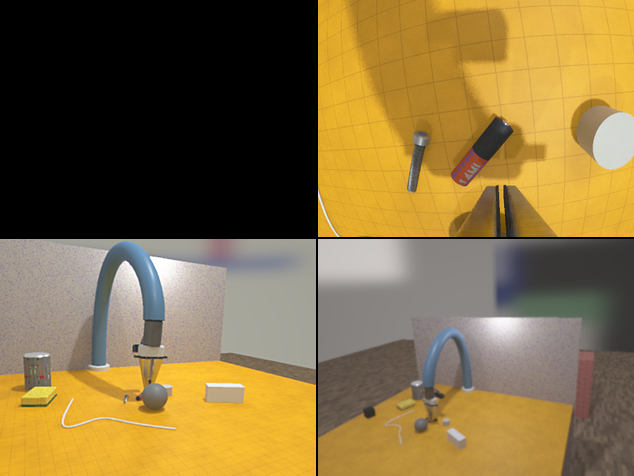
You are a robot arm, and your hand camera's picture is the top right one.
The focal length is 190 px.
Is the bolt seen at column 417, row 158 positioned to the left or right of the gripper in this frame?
left

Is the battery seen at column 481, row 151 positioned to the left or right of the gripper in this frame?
left

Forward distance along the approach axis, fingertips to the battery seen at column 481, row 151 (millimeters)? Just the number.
9

